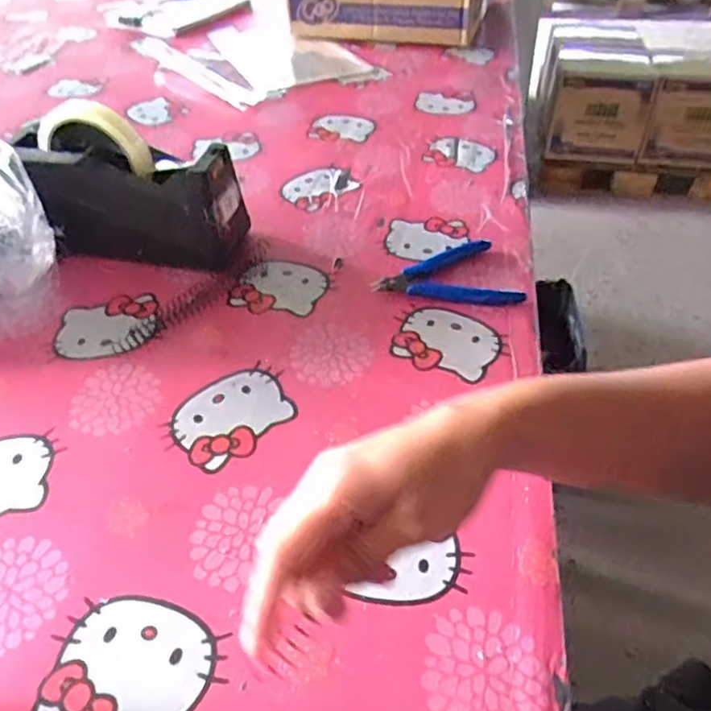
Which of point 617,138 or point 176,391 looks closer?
point 176,391

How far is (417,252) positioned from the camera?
1.936 feet

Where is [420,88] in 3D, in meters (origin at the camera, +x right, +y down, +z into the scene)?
(0.090, -0.371, 0.884)

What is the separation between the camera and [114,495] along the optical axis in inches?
15.69

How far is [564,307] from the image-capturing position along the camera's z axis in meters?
1.360

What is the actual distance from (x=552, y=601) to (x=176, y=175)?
41.8 cm

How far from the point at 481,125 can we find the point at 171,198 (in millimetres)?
433

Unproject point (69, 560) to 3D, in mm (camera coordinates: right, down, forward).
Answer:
(-164, 118, 367)

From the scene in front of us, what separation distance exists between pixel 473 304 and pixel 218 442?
236 mm

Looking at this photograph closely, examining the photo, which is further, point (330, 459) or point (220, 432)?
point (220, 432)

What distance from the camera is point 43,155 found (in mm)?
534

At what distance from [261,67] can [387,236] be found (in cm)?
60.0

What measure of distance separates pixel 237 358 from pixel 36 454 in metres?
0.150

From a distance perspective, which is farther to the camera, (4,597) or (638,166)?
(638,166)

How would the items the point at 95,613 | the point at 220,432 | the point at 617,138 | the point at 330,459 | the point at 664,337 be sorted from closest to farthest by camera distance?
the point at 330,459
the point at 95,613
the point at 220,432
the point at 664,337
the point at 617,138

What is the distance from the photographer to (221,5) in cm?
123.0

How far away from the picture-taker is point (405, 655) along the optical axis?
0.329 m

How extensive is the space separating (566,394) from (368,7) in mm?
866

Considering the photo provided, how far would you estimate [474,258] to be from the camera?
578 millimetres

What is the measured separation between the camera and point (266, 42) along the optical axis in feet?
3.417

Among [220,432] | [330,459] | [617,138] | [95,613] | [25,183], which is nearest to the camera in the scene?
[330,459]

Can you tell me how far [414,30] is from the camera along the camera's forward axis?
0.956 metres

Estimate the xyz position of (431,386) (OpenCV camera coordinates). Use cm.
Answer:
(5.5, 2.3, 46.5)
